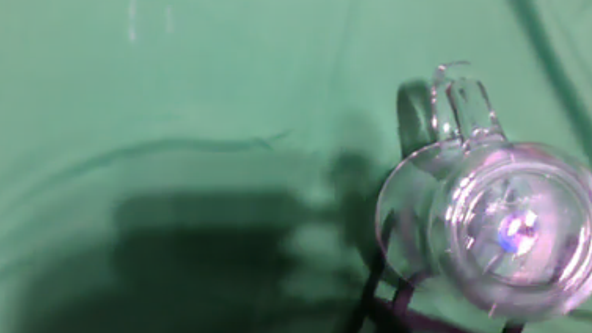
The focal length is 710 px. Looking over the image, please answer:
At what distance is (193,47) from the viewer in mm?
394

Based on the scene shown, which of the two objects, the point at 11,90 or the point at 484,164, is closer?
the point at 484,164

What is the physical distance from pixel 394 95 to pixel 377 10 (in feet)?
0.163

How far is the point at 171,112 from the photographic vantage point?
0.395 metres

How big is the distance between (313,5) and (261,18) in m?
0.031

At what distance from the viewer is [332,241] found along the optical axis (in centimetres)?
42.3

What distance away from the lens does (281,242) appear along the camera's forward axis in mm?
416

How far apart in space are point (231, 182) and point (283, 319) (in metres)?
0.088

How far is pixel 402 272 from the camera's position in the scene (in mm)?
431

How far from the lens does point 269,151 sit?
1.343ft

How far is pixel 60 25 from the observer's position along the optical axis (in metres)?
0.378

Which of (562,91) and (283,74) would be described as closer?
(283,74)

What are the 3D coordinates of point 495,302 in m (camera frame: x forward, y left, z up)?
(0.298, -0.082, -0.056)

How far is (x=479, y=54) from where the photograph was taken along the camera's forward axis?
43.2 centimetres

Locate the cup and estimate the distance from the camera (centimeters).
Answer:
[501, 228], 29.7 centimeters

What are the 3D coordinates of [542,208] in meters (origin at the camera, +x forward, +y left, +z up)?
(0.298, -0.100, -0.017)

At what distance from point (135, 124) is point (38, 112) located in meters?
0.052

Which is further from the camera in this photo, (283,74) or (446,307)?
(446,307)
